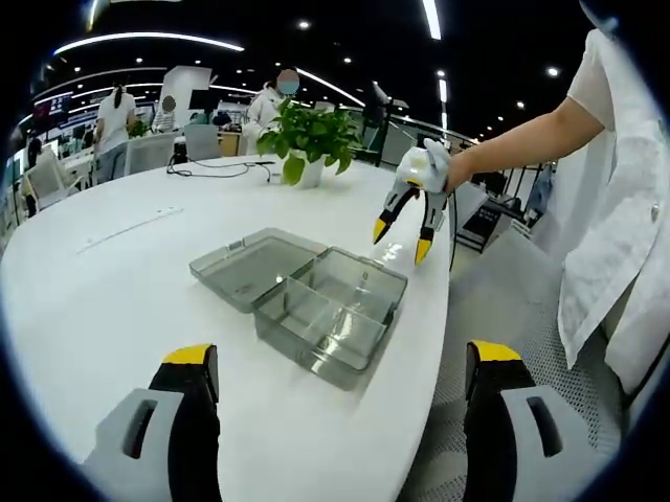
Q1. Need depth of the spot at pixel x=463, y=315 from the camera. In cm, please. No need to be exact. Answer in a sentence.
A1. In camera coordinates, the spot at pixel x=463, y=315 has a depth of 29 centimeters.

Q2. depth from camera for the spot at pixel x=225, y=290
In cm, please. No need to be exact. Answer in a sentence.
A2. The distance from the camera to the spot at pixel x=225, y=290 is 21 centimeters.

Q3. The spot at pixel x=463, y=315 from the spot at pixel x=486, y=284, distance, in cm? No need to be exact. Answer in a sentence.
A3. Taking depth into account, the spot at pixel x=463, y=315 and the spot at pixel x=486, y=284 are 6 centimeters apart.

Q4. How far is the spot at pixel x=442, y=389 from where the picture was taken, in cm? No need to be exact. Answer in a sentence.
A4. The distance from the camera to the spot at pixel x=442, y=389 is 19 centimeters.

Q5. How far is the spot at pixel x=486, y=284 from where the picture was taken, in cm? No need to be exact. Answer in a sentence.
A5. The distance from the camera to the spot at pixel x=486, y=284 is 28 centimeters.

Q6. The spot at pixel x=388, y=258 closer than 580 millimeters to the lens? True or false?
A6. True

